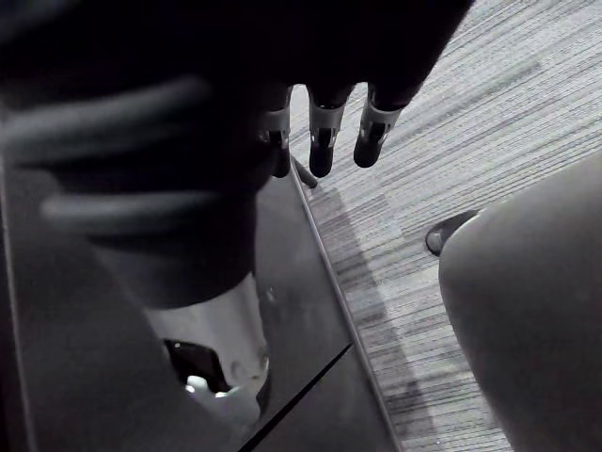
farther of the surface at (362,173) and the surface at (533,190) = surface at (362,173)
farther item, the surface at (509,98) vs the surface at (279,381) = surface at (509,98)
the surface at (499,270) camera distance (metres) = 0.16
the surface at (518,19) distance from viewpoint (metres) = 0.53
range to the surface at (525,126) (metres) = 0.52
3D dist the surface at (509,98) to the surface at (362,173) (metres) = 0.30
